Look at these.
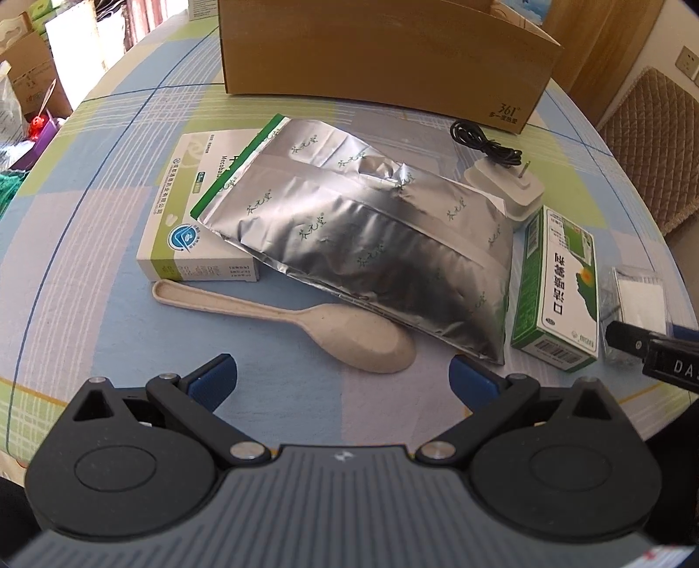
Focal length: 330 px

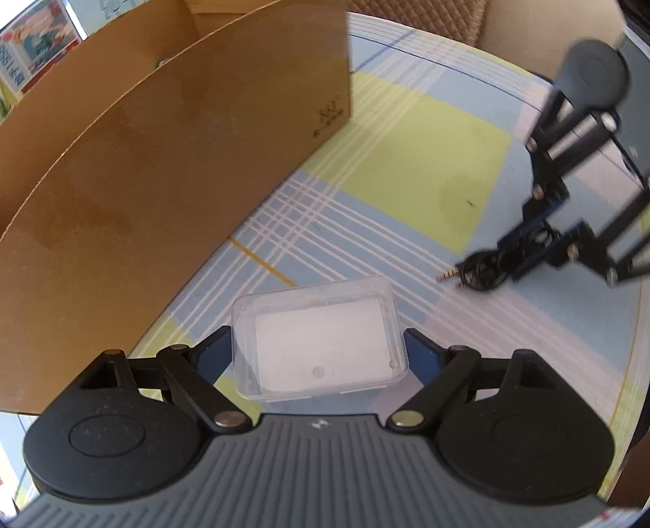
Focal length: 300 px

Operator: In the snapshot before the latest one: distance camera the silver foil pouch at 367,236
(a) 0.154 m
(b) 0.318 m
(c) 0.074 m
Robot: (a)
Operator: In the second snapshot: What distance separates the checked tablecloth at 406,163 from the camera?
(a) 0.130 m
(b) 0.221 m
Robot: (b)
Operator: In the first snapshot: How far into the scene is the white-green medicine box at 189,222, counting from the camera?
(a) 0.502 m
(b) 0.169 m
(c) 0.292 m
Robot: (b)
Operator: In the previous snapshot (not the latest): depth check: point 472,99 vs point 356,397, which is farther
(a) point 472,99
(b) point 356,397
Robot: (a)
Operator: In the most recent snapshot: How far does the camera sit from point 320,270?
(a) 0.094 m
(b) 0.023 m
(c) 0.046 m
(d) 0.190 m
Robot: (d)
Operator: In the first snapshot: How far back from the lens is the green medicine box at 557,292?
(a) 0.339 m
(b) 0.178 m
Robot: (b)
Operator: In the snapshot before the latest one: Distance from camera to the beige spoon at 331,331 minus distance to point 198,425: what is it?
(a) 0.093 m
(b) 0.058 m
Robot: (a)
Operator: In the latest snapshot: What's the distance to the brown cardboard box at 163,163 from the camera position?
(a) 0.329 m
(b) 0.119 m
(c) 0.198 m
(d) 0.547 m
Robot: (b)
